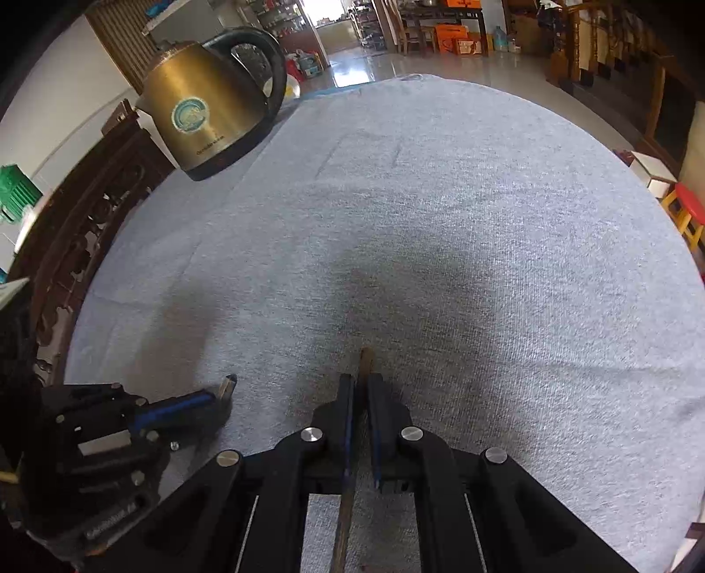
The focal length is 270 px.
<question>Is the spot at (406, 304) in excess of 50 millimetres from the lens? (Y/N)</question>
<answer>Y</answer>
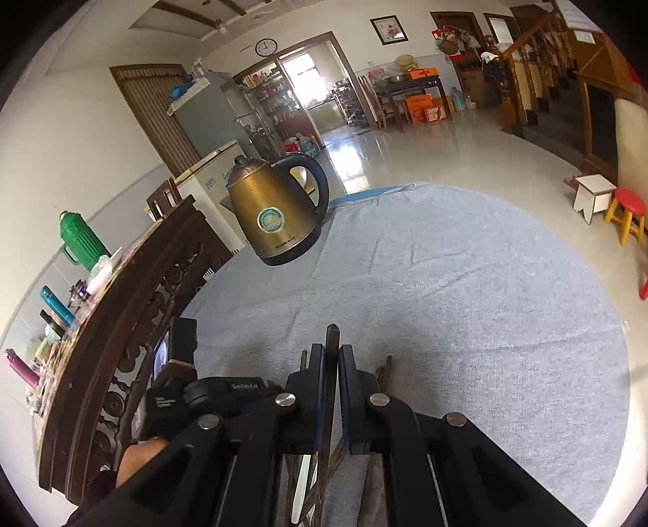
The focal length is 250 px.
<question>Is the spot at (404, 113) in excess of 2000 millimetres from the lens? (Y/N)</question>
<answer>Y</answer>
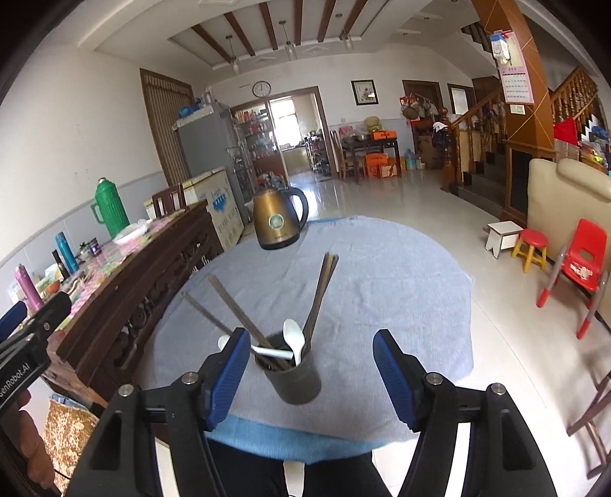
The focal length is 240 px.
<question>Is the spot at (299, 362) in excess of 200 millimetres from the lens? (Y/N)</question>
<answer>Y</answer>
